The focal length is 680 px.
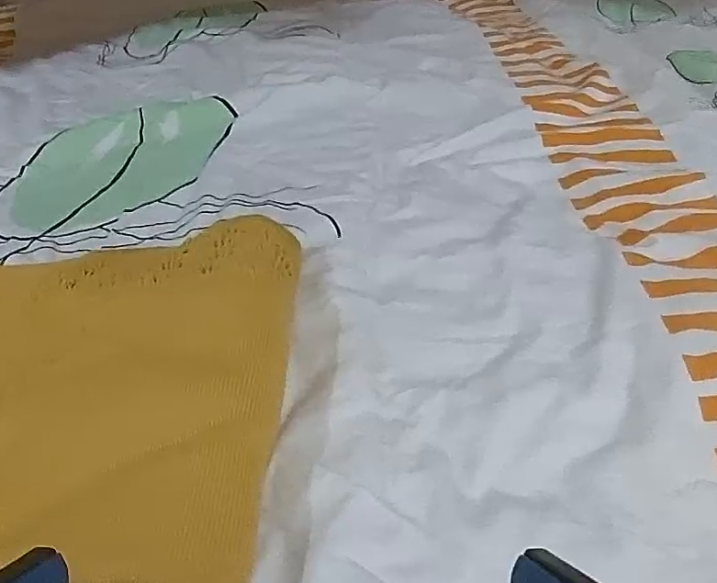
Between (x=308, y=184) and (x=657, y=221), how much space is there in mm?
223

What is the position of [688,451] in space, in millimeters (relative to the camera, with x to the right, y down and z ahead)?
(129, 57, 240)

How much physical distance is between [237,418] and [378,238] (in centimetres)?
16.8

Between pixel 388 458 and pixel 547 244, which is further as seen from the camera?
pixel 547 244

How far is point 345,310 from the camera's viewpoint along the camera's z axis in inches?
12.91

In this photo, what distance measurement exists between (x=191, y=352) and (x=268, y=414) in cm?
5.0

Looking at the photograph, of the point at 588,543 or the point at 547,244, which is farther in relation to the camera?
the point at 547,244

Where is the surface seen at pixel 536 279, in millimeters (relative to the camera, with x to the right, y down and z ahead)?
(90, -8, 341)

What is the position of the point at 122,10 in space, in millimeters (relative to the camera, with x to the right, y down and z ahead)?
(-382, -490, 1052)

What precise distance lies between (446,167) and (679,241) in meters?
0.16

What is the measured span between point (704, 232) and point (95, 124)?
53.6 cm

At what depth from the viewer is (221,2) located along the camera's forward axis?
1027 millimetres

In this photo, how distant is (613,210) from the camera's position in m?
0.40

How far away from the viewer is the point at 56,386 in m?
0.27

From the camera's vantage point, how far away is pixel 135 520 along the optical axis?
0.700 feet

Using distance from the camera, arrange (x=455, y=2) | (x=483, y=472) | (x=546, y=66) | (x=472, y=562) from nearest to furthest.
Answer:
(x=472, y=562) → (x=483, y=472) → (x=546, y=66) → (x=455, y=2)

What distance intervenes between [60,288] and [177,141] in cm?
26.7

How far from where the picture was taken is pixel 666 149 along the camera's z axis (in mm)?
454

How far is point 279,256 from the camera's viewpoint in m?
0.33

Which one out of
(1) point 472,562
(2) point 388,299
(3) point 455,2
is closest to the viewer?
(1) point 472,562

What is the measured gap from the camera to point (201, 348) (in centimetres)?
27.5

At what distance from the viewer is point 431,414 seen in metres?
0.27
